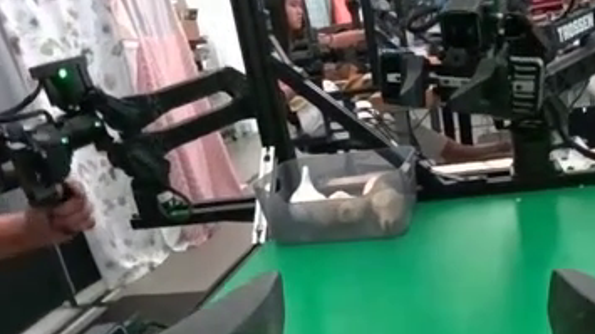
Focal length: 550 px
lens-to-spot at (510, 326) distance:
42 centimeters
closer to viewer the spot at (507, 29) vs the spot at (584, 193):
the spot at (507, 29)
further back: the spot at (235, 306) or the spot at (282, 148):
the spot at (282, 148)
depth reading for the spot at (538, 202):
69 centimeters
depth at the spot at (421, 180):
80 centimeters
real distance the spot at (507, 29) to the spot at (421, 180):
29 centimeters
